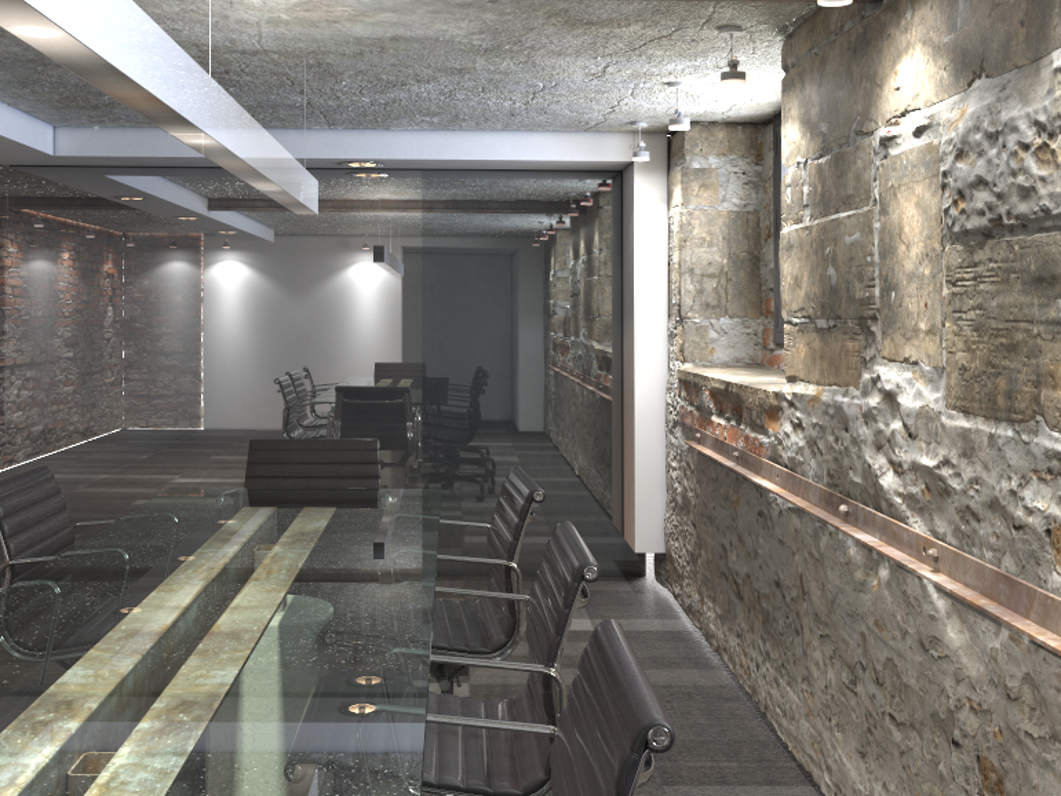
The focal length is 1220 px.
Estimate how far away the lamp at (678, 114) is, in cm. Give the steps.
Endpoints: (678, 80), (678, 132)
Real size ≈ 19.2 cm
Apparent size = 132 - 80 = 52 px
Distance = focal length · real size / apparent size = 1220 · 19.2 / 52 = 450.5 cm
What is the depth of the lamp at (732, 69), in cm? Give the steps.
Endpoints: (728, 24), (734, 89)
Real size ≈ 19.3 cm
Apparent size = √((734 - 728)² + (89 - 24)²) = 65 px
Distance = focal length · real size / apparent size = 1220 · 19.3 / 65 = 362.2 cm
